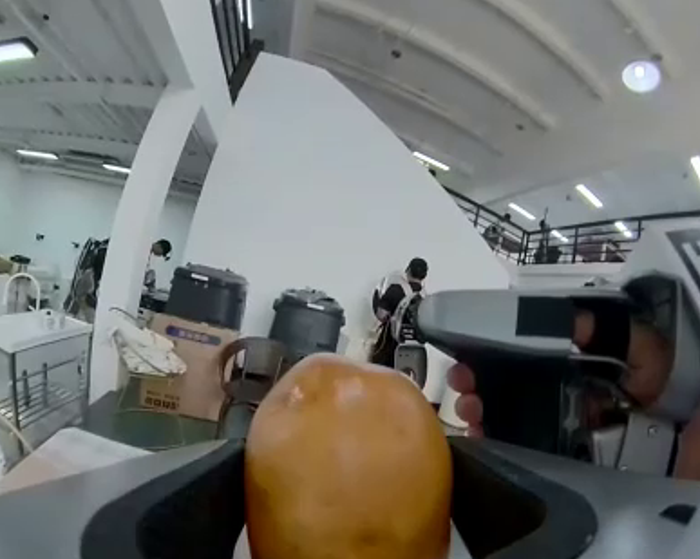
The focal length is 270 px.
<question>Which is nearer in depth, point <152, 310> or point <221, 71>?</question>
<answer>point <221, 71></answer>
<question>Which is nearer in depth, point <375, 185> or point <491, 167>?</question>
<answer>point <375, 185></answer>
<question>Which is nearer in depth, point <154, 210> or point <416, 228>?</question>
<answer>point <154, 210></answer>
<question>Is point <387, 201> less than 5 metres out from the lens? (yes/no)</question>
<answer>Yes.</answer>
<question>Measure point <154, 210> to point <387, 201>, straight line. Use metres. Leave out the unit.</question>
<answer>2.23</answer>
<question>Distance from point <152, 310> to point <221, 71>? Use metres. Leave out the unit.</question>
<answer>2.48</answer>
